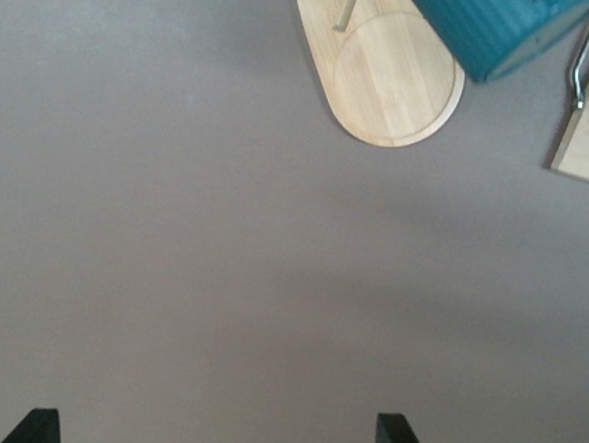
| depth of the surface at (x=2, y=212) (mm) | 563 |
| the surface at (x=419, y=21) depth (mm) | 530 |
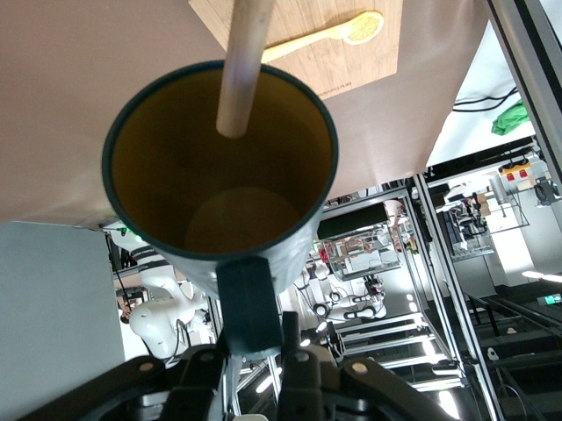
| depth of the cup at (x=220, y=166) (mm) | 174 |
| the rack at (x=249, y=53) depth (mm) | 91 |
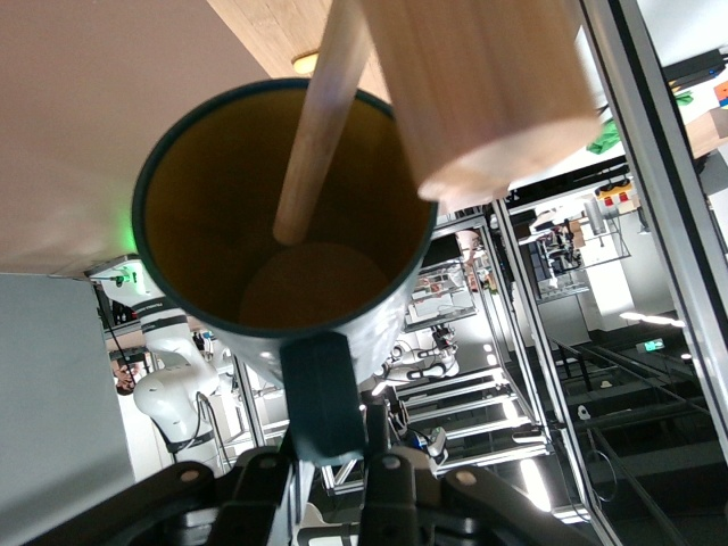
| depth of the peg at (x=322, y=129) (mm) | 98 |
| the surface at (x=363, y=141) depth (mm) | 140 |
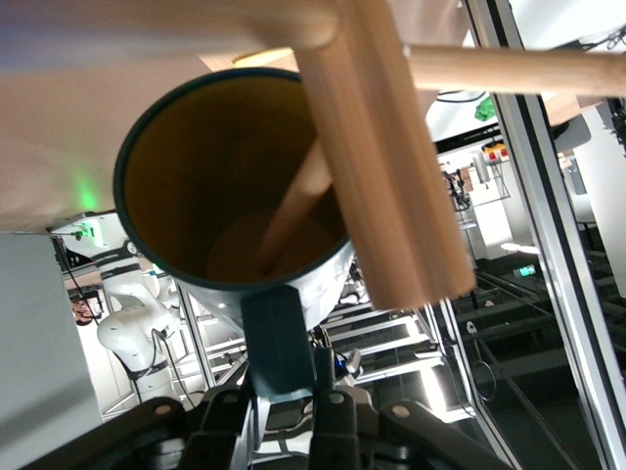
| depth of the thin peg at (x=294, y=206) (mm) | 121 |
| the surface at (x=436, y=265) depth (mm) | 77 |
